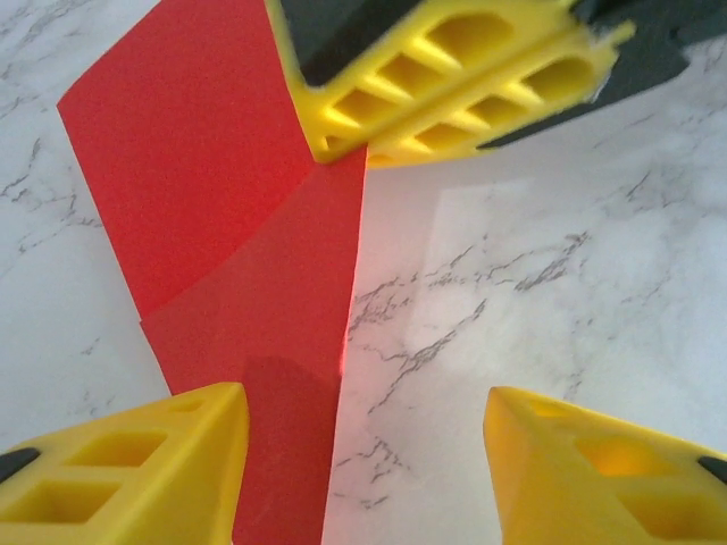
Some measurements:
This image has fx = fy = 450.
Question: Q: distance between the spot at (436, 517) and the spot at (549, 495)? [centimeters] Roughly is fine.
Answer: 6

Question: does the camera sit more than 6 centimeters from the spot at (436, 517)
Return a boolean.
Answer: True

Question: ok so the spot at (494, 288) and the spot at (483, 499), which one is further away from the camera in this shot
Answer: spot at (494, 288)

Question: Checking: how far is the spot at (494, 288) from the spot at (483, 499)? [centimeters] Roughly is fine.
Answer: 6

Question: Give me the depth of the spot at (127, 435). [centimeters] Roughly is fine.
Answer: 7

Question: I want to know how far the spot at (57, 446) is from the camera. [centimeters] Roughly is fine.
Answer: 6

